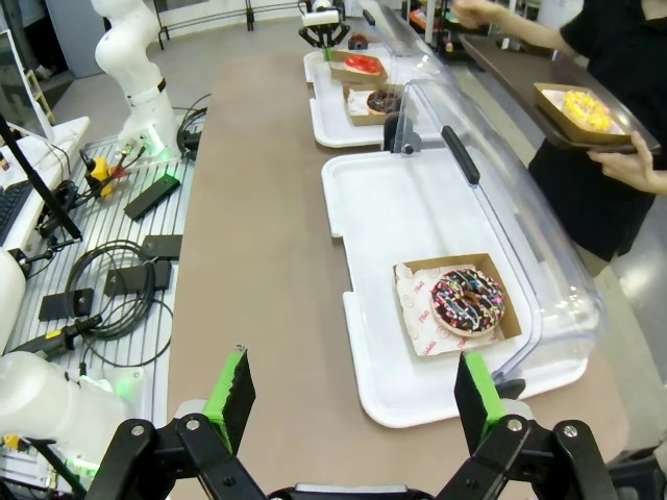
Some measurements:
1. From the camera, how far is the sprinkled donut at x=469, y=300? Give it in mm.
Roughly 447 millimeters.
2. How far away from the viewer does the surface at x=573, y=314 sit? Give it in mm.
Around 296 millimeters.
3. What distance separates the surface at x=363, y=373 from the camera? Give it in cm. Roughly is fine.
42 centimeters from the camera.
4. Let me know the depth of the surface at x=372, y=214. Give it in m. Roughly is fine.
Roughly 0.59 meters from the viewpoint.
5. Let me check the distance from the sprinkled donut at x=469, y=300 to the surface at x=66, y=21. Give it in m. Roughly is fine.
~4.24 meters
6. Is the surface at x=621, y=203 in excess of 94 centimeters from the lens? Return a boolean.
False
